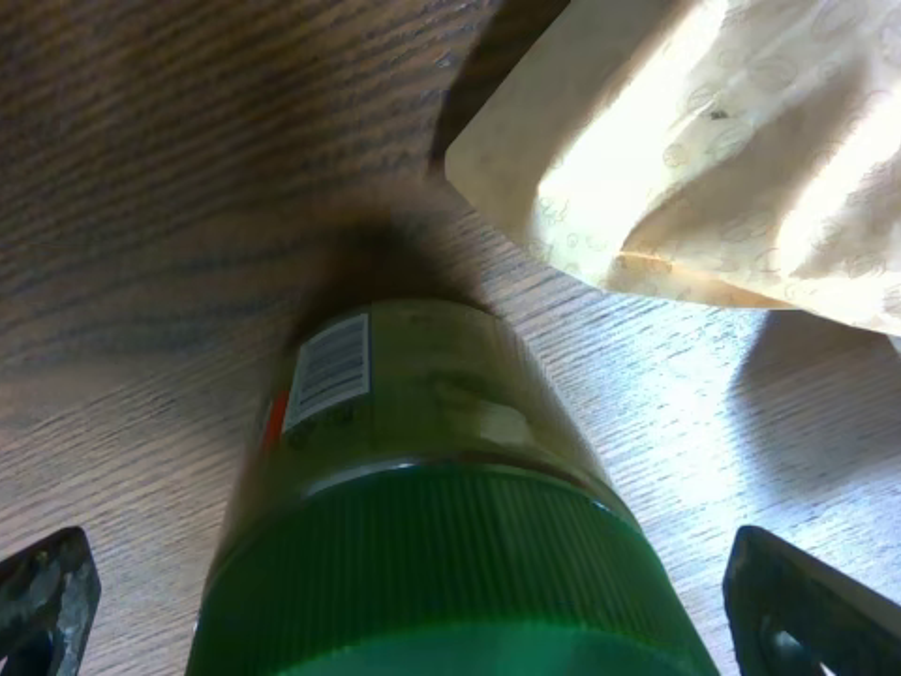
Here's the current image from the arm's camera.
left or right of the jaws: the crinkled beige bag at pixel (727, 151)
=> right
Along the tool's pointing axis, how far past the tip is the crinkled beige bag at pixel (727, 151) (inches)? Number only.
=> 1.2
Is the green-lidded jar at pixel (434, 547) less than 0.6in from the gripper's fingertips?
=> No.
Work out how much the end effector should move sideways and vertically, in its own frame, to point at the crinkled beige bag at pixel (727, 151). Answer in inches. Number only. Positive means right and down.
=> (2.0, -2.3)
